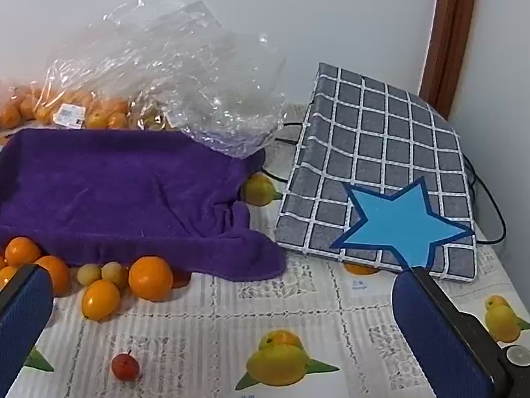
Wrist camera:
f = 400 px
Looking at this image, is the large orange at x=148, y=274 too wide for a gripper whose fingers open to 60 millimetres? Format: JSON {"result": false}
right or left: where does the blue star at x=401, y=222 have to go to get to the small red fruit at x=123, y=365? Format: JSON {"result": "left"}
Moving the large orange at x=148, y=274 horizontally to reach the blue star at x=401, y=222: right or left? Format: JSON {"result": "right"}
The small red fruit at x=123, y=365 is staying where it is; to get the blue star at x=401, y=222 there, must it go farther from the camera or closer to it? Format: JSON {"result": "closer"}
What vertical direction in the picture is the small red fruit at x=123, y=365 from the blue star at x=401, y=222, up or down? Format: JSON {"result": "down"}
